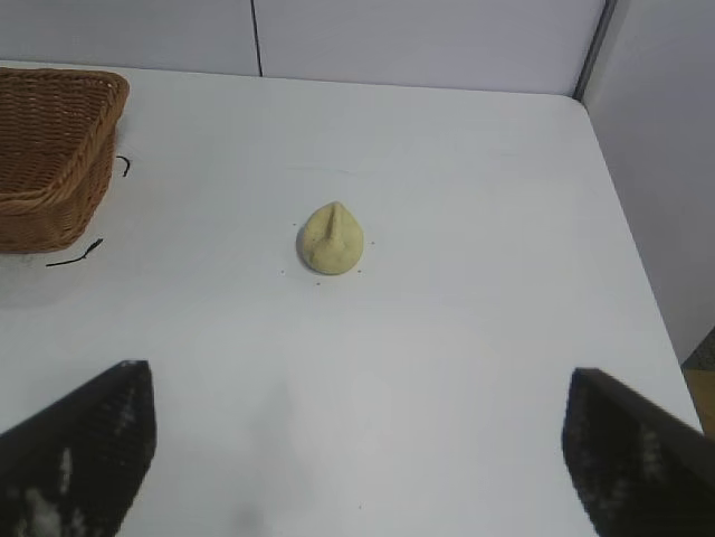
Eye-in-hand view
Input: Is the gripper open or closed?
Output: The gripper is open.
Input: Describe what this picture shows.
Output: A white surface has a rounded yellowish object with a pointed top on it, with part of a brown woven basket at the left and dark, blurry gripper fingers at the bottom corners.
Input: camera to the spot seen at (x=331, y=238) distance pls
Tell me briefly.
Output: The camera is 45.6 centimeters from the spot seen at (x=331, y=238).
Input: Where along the depth axis is the surface at (x=26, y=336), counting from the camera? Tell me briefly.
Output: I'd estimate 42.9 centimeters.
Input: Find the distance between the surface at (x=341, y=188) and the camera. Tell me briefly.
Output: Depth: 55.4 centimeters.
Input: Say the depth of the surface at (x=297, y=510). Tell me briefly.
Output: About 34.2 centimeters from the camera.
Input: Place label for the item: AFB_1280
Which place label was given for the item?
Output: AFB_1280
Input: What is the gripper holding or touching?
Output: Nothing
